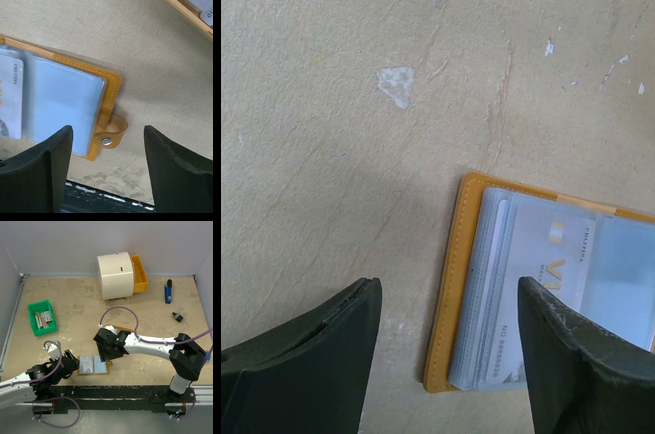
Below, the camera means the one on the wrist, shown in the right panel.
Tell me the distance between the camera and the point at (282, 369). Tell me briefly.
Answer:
It's 0.071 metres away.
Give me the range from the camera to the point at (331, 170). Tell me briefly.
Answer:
It's about 0.159 metres away.
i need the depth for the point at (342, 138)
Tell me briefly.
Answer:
Roughly 0.160 metres.
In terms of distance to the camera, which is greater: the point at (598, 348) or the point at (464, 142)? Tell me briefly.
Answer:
I'd go with the point at (464, 142).
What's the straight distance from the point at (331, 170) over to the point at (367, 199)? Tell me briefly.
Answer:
Somewhere around 0.018 metres.
